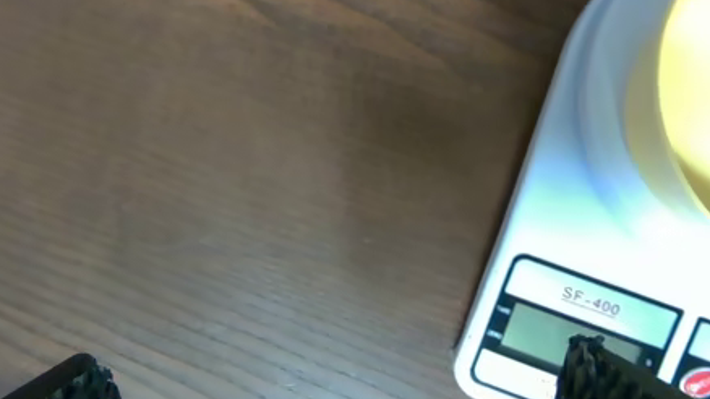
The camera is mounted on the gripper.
How much distance separates the camera from the scale at (587, 182)?
21.2 cm
Tell me how far it is between the spot at pixel (670, 179) and the scale at (587, 182).
5.1 cm
Estimate how far from the lens the spot at pixel (670, 396) is.
7.5 cm
Judging from the image, how far is the spot at pixel (650, 145) from the spot at pixel (250, 124)?
15.9 cm
What's the 3D distance the spot at pixel (425, 279) to the spot at pixel (107, 78)?
17.4 cm
please estimate depth for the spot at pixel (425, 279)
23.2 cm
